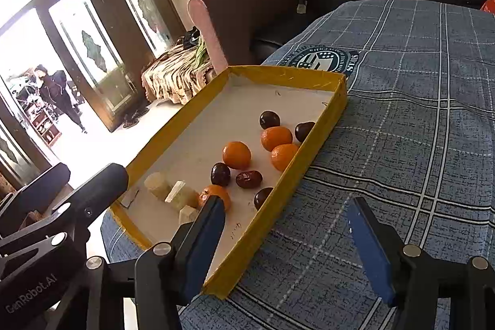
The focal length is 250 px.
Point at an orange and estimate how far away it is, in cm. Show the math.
Position in the image: (274, 136)
Edge pixels: (261, 142), (290, 131)
Apparent size = sqrt((290 - 261)^2 + (142 - 131)^2) = 31 px
Physical size ≈ 3.7 cm
Depth = focal length * physical size / apparent size = 250 * 3.7 / 31 = 29.8 cm
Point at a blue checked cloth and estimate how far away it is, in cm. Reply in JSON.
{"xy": [456, 156], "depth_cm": 22.6}
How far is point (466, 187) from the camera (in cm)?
19.8
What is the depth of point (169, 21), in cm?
282.1
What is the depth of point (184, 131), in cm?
38.5
